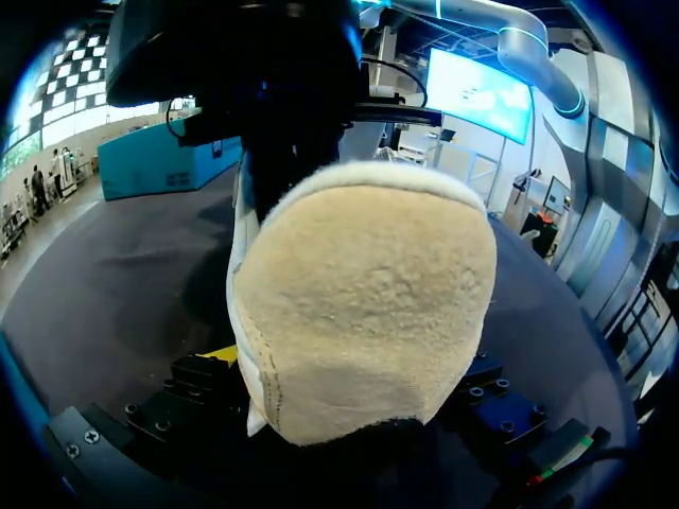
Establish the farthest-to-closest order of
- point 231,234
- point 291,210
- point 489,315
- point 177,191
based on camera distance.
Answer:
1. point 177,191
2. point 231,234
3. point 489,315
4. point 291,210

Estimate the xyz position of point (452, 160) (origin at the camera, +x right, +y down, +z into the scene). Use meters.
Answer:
(1.909, -1.649, 3.119)

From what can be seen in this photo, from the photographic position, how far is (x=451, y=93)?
1.364 m

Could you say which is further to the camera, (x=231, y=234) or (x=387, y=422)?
(x=231, y=234)

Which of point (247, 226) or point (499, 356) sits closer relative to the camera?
point (247, 226)

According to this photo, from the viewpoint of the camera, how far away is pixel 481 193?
2770mm

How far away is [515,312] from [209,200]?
17.01 inches

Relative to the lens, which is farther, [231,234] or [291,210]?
[231,234]

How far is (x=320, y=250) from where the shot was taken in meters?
0.045

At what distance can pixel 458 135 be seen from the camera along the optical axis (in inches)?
117.24

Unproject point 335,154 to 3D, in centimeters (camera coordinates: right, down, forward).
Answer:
(-0.1, -4.8, 9.5)

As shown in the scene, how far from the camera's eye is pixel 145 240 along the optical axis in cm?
19.9

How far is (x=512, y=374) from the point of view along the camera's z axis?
11.6 cm

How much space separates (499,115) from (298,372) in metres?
2.286

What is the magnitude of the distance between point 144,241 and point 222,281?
146 millimetres

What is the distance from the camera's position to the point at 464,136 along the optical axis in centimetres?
287.3

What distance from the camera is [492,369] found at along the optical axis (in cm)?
5.9

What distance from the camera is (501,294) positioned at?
198mm

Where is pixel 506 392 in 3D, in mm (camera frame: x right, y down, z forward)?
(58, 46, 50)

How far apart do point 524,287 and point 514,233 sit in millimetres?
229

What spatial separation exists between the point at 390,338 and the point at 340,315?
1.3 cm

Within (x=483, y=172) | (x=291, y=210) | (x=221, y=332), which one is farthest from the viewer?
(x=483, y=172)

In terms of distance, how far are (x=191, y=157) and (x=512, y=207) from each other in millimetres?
3256
